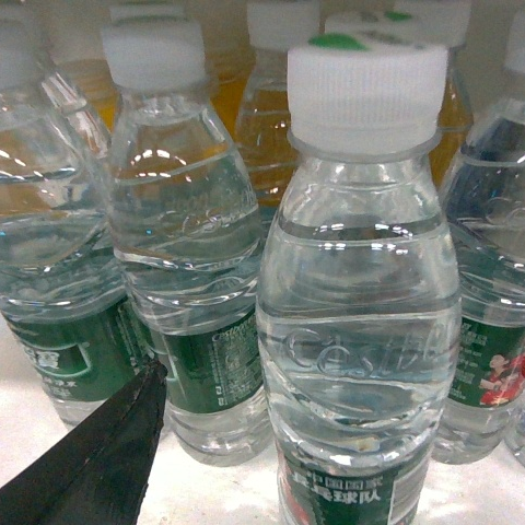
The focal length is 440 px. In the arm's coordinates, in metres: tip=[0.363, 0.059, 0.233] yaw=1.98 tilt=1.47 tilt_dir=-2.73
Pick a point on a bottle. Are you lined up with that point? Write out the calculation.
Bottle: pixel (359, 305)
Going straight down, the gripper lands at: (339, 410)
Offset right in the image ≈ 0.004 m
Offset up in the image ≈ 0.010 m
Image right, in the arm's axes = (cos(yaw), sin(yaw)) = (cos(1.98), sin(1.98)) = (-0.398, 0.917)
Image up, in the arm's axes = (-sin(yaw), cos(yaw)) = (-0.917, -0.398)
Move = offset right × image right + offset up × image up = 0.004 × (-0.398, 0.917) + 0.010 × (-0.917, -0.398) = (-0.011, 0.000) m
New position = tip + move = (0.363, 0.059) + (-0.011, 0.000) = (0.352, 0.059) m
Length of the move = √((-0.011)² + 0.000²) = 0.011 m
Lined up (within 0.02 m)? 0.011 < 0.02, so yes
